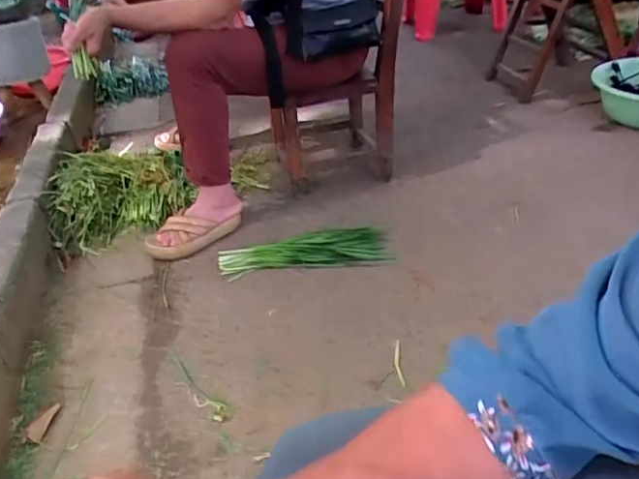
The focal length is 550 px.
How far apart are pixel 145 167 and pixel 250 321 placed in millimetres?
689

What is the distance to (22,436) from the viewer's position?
89.5cm

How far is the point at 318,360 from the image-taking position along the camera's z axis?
99.8 centimetres

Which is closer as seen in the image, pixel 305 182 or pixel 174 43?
pixel 174 43

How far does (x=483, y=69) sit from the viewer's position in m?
1.877

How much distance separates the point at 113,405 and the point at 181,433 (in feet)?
0.495

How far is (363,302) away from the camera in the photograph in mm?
1122

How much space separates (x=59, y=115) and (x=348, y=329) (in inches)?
49.46

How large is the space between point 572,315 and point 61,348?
1013 millimetres

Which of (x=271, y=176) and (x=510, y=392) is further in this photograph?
(x=271, y=176)

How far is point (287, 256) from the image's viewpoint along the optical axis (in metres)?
1.225

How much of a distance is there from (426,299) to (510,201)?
39.1 cm

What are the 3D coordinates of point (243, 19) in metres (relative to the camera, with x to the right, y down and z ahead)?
(-0.194, -0.559, 1.400)

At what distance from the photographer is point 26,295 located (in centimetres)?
109.7

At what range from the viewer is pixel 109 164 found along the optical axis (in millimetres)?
1527

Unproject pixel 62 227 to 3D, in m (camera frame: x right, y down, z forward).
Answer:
(-0.645, -0.029, 1.347)

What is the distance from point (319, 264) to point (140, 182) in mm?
610

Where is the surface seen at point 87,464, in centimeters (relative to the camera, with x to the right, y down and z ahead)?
(-37.1, 36.0, 85.0)

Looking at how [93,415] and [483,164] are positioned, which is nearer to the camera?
[93,415]

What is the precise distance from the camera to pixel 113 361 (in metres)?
1.038

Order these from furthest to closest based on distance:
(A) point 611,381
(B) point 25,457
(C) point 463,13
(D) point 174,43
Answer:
(C) point 463,13 > (D) point 174,43 > (B) point 25,457 > (A) point 611,381

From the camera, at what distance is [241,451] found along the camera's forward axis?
0.852m

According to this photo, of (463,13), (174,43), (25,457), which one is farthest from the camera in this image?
(463,13)
